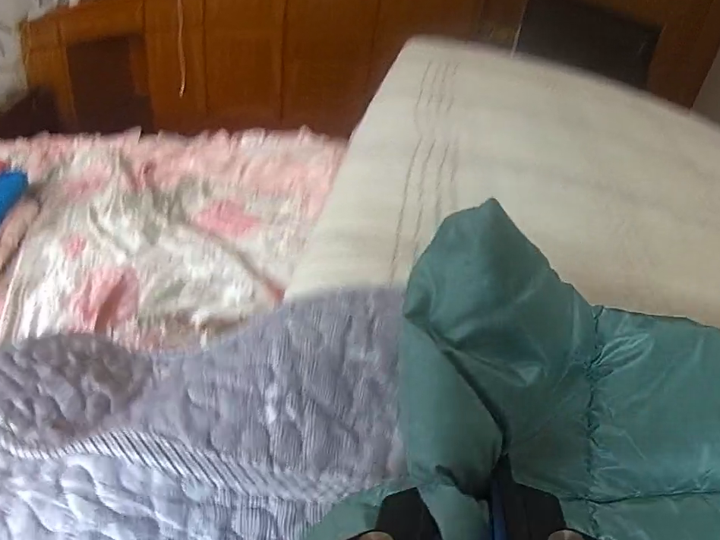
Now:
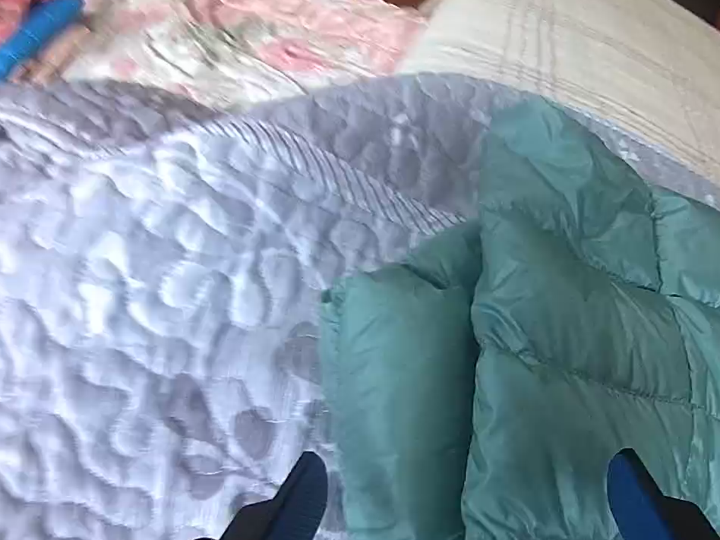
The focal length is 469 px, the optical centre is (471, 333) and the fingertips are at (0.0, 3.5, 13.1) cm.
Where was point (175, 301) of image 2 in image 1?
out of view
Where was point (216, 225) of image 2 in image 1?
out of view
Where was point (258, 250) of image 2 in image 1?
out of view
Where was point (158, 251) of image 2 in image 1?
out of view
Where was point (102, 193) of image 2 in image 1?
[31, 527]
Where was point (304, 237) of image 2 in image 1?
[206, 534]
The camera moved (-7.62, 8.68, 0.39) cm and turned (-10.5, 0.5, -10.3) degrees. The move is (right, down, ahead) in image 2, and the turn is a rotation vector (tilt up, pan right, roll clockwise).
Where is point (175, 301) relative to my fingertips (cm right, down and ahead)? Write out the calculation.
Match in image 1: out of view, so can't triangulate
Estimated depth ≈ 16.7 cm
Right of the camera ≈ -12.3 cm
Down from the camera ≈ -1.3 cm
Offset = (right, down, depth) − fingertips = (-12.3, -1.3, 16.7) − (0.0, 3.5, 13.1) = (-12.3, -4.8, 3.6) cm
Would the fingertips close on that exact spot? no
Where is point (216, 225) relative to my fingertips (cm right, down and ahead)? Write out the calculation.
Match in image 1: out of view, so can't triangulate
Estimated depth ≈ 17.6 cm
Right of the camera ≈ -10.9 cm
Down from the camera ≈ -4.6 cm
Offset = (right, down, depth) − fingertips = (-10.9, -4.6, 17.6) − (0.0, 3.5, 13.1) = (-10.9, -8.1, 4.5) cm
Would the fingertips close on that exact spot? no
